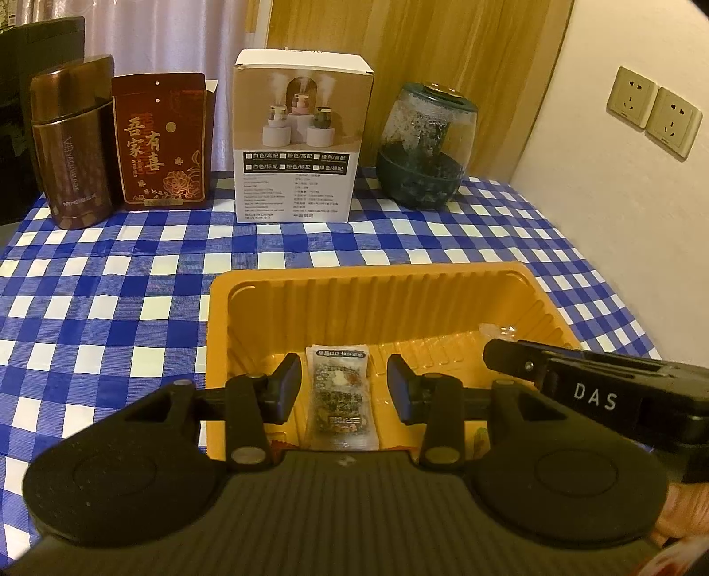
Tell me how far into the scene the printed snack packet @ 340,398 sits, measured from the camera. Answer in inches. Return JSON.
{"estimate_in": 8.3}
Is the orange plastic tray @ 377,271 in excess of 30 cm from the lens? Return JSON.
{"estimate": false}
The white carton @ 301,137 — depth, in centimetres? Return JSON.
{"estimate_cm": 31.1}
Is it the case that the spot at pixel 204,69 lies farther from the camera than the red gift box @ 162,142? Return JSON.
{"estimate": true}
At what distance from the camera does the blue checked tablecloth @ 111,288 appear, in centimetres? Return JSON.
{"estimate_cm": 25.9}
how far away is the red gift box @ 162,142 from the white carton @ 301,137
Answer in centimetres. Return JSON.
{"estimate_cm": 15.7}
